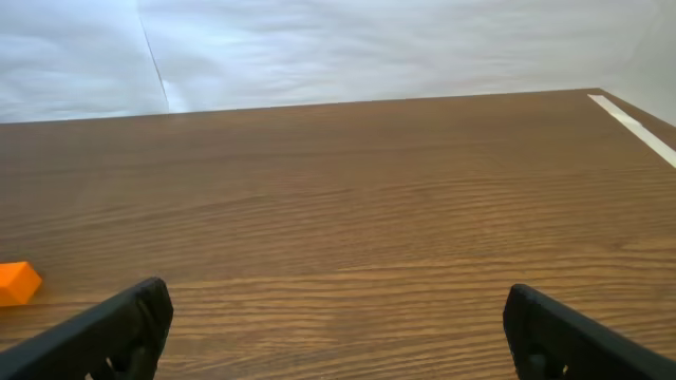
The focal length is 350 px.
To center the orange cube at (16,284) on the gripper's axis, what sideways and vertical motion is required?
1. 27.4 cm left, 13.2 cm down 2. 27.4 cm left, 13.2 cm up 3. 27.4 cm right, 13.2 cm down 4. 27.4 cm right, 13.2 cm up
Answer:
1
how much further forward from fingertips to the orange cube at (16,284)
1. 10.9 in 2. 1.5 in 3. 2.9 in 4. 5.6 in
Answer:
4
